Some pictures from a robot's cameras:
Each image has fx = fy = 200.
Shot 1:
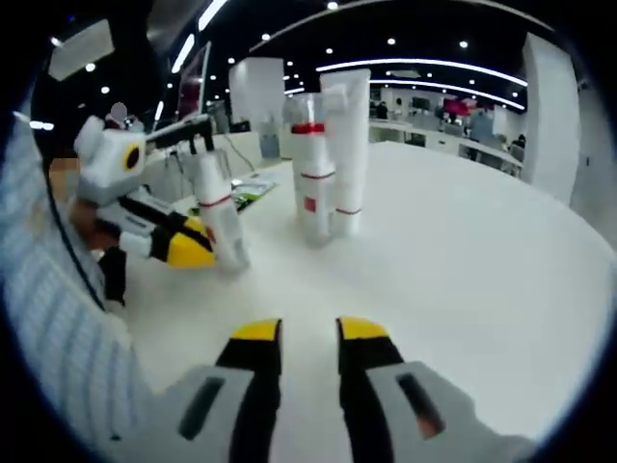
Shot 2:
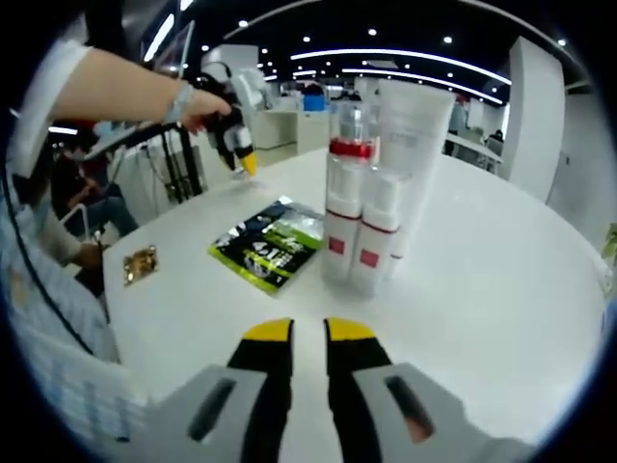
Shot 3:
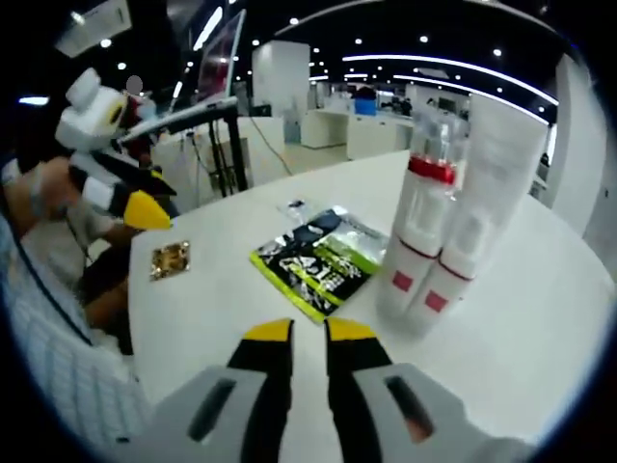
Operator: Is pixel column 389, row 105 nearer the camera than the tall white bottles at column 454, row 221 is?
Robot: no
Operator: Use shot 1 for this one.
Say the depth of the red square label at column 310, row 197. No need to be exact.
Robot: approximately 20 cm
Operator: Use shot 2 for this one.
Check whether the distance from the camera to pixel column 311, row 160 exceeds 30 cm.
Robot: yes
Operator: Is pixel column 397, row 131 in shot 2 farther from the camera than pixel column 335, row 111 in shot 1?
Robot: no
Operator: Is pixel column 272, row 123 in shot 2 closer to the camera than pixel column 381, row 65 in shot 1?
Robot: yes
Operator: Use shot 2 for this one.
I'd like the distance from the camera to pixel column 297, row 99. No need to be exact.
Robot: approximately 262 cm
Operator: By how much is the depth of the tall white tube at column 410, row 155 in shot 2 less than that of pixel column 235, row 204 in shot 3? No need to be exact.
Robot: 21 cm
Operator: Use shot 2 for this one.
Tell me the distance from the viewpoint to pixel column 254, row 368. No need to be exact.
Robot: approximately 7 cm
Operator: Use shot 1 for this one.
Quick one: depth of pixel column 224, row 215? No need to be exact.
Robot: approximately 17 cm
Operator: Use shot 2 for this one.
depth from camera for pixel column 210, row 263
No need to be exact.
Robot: approximately 23 cm
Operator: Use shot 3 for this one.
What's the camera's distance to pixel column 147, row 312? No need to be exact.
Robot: approximately 16 cm
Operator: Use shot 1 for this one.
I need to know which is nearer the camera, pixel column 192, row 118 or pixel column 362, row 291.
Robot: pixel column 362, row 291
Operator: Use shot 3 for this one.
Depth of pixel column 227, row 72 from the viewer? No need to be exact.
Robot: approximately 31 cm
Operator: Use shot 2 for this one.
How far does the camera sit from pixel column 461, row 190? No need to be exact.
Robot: approximately 44 cm
